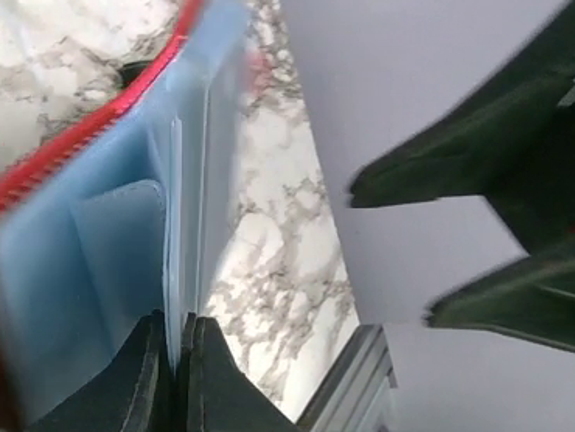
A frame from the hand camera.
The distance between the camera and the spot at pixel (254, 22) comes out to 57 centimeters.
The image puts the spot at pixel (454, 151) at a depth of 25 centimeters.
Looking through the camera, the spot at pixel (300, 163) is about 63 centimeters away.
